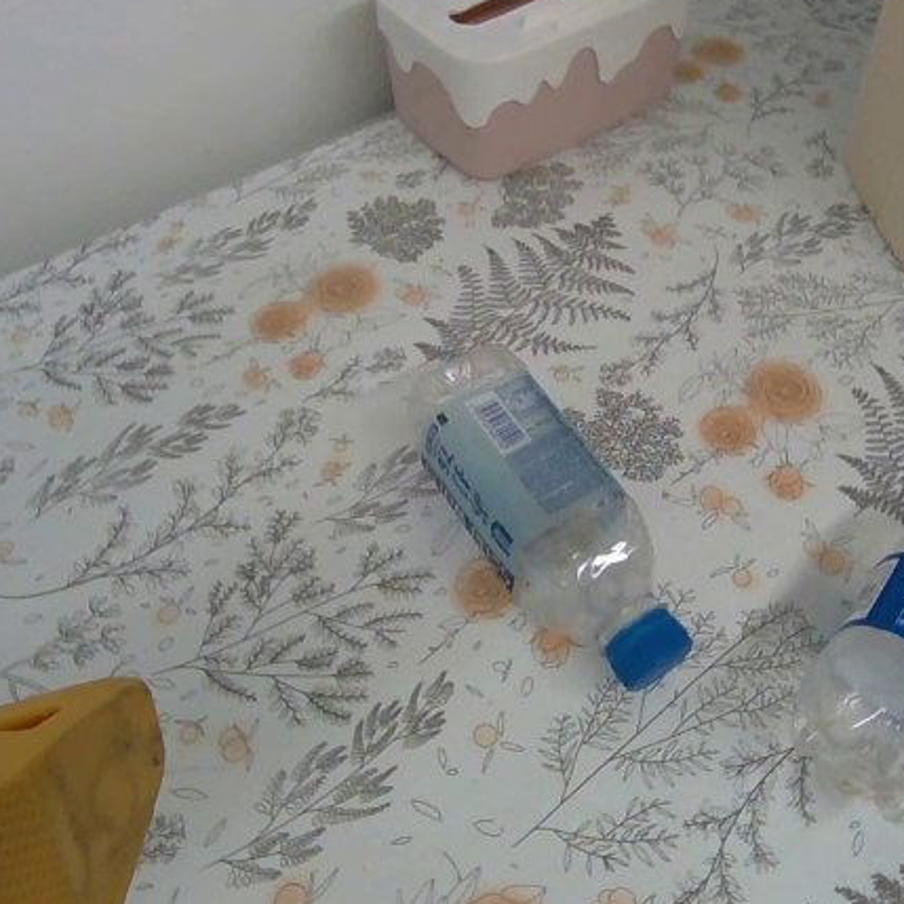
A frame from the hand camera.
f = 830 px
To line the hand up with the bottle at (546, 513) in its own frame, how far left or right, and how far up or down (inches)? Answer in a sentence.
To center the bottle at (546, 513) on the tool axis, the gripper moves 0.2 inches right and 4.3 inches down.

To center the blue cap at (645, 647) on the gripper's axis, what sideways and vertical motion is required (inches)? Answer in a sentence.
To center the blue cap at (645, 647) on the tool axis, the gripper moves 1.7 inches right and 5.8 inches down.

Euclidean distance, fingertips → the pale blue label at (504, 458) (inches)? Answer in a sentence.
The separation between the fingertips and the pale blue label at (504, 458) measures 10.0 inches.

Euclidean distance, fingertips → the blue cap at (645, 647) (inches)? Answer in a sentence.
The separation between the fingertips and the blue cap at (645, 647) measures 9.3 inches.

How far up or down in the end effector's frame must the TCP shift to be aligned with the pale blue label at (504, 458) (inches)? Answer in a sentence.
The gripper's vertical error to the pale blue label at (504, 458), expressed in its own frame, is 3.8 inches down.

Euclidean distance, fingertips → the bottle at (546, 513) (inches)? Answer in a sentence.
The separation between the fingertips and the bottle at (546, 513) measures 9.4 inches.

